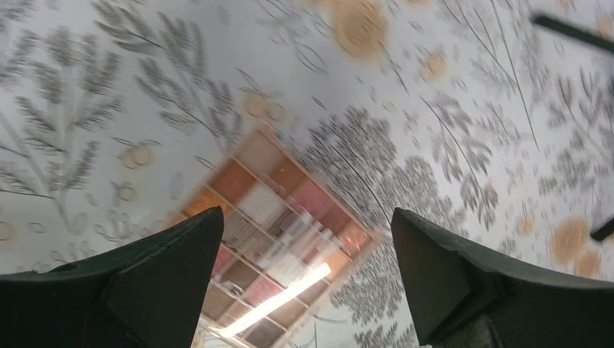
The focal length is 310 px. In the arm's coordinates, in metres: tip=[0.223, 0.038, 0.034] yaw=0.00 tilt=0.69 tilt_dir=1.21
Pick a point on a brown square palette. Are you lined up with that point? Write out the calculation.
Brown square palette: pixel (292, 230)
Where the gripper would land if it went straight down: (290, 200)
Offset right in the image ≈ 0.001 m
Offset up in the image ≈ -0.018 m
Image right, in the arm's axes = (cos(yaw), sin(yaw)) = (cos(0.00), sin(0.00)) = (1.000, 0.000)
Image up, in the arm's axes = (-sin(yaw), cos(yaw)) = (0.000, 1.000)
Move = offset right × image right + offset up × image up = 0.001 × (1.000, 0.000) + (-0.018) × (0.000, 1.000) = (0.001, -0.018) m
Goal = tip + move = (0.223, 0.038) + (0.001, -0.018) = (0.224, 0.020) m
Length of the move = √(0.001² + (-0.018)²) = 0.018 m
Lined up (within 0.02 m)? 0.018 < 0.02, so yes
